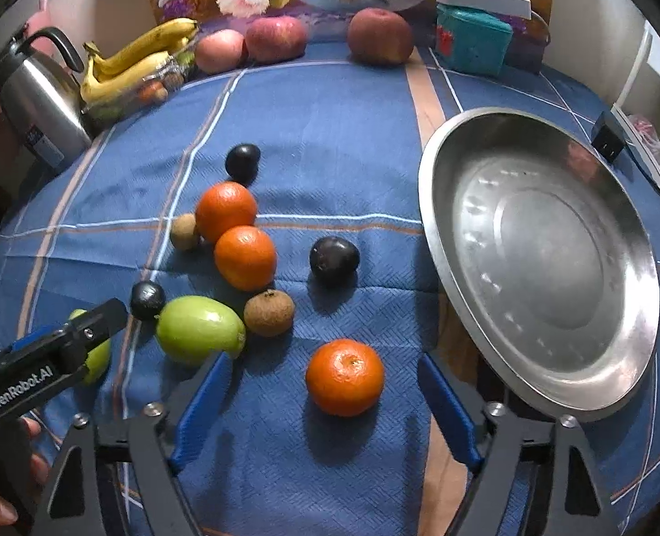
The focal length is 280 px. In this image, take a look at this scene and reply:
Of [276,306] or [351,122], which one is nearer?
[276,306]

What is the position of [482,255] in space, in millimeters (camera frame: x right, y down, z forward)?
(93, -9, 152)

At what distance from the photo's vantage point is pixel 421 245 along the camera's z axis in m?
0.158

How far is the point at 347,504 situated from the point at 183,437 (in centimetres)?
10.2

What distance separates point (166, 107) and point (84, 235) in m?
0.184

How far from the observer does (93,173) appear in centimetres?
23.3

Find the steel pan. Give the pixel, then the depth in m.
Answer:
(539, 262), 0.147 m

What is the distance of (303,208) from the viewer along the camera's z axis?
0.570 feet

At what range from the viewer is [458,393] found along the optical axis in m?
0.077

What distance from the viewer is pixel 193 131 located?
225mm

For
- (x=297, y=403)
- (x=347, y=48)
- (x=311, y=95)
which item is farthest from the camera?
(x=347, y=48)

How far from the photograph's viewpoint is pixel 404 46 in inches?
8.55

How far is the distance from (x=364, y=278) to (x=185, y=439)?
0.385ft

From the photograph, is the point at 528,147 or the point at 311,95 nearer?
the point at 528,147

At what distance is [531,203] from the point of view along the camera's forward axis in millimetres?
165

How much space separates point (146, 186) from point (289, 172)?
138 millimetres

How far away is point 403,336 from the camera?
0.138m

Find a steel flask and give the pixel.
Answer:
[40,102]

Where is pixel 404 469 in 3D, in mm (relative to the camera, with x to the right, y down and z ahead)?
(39, 102, 110)
